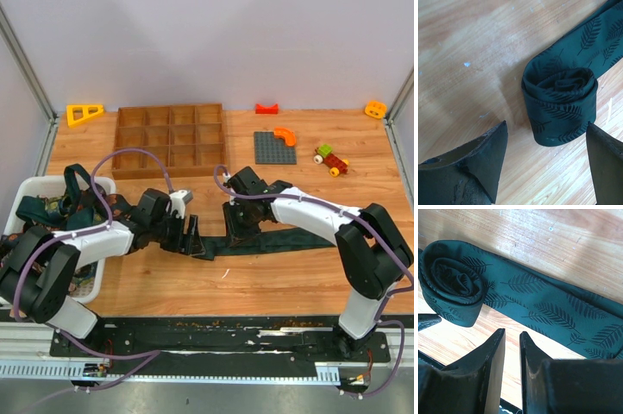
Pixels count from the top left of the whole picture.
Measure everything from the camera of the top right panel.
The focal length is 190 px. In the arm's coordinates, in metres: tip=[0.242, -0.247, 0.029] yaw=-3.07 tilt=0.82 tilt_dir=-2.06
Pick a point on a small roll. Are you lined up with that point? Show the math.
Small roll: pixel (561, 104)
Where the gripper would land, going straight down: (546, 125)
Offset right in the image ≈ 0.002 m
Offset up in the image ≈ 0.021 m
Image right, in the arm's axes = (cos(yaw), sin(yaw)) = (cos(-3.07), sin(-3.07)) = (-0.997, -0.072)
Image up, in the arm's axes = (-sin(yaw), cos(yaw)) = (0.072, -0.997)
Move = offset right × image right + offset up × image up = 0.002 × (-0.997, -0.072) + 0.021 × (0.072, -0.997) = (0.000, -0.021) m
Target = tip + move = (0.242, -0.247) + (0.000, -0.021) = (0.242, -0.268) m
Distance to move = √(0.000² + (-0.021)²) = 0.021 m
Lined up (within 0.02 m)? 0.021 ≥ 0.02, so no
